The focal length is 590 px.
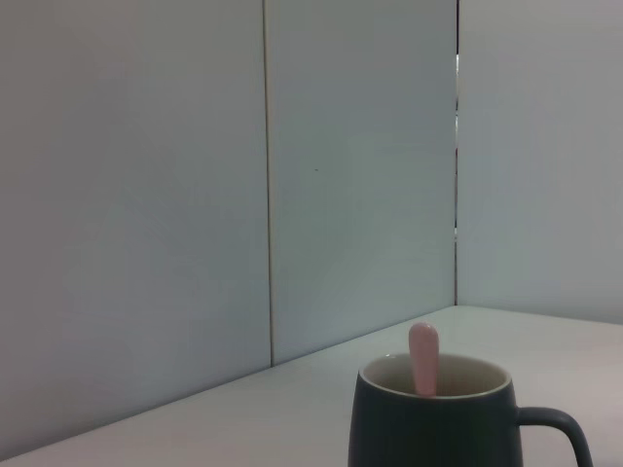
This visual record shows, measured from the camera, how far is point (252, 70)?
22.30 inches

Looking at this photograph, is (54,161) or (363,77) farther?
(363,77)

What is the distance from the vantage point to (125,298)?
48.8cm

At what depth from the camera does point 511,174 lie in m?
0.856

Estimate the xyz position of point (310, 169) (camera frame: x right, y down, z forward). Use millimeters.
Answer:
(6, -72, 640)

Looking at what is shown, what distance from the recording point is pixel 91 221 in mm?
462

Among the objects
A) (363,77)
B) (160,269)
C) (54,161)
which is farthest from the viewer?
(363,77)

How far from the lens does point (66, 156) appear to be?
443mm

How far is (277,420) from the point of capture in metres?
0.480

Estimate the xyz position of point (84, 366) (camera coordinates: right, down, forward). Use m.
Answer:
(-0.173, 0.102, 0.468)

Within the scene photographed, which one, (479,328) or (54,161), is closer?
(54,161)

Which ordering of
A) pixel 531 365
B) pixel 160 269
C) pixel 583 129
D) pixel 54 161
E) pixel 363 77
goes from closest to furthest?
pixel 54 161, pixel 160 269, pixel 531 365, pixel 363 77, pixel 583 129

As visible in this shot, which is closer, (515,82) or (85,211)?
(85,211)

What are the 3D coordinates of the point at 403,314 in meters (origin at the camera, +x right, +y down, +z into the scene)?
(0.133, 0.107, 0.802)

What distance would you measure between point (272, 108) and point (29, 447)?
1.188 feet

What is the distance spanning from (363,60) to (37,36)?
14.96 inches

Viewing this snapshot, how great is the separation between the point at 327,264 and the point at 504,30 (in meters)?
0.435

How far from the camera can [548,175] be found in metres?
0.825

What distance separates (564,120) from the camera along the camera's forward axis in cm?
80.4

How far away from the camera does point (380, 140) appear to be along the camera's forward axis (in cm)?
73.2

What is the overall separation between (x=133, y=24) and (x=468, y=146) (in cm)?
56.2

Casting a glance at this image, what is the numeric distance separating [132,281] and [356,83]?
35.4cm

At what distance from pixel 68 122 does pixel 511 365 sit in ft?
1.558
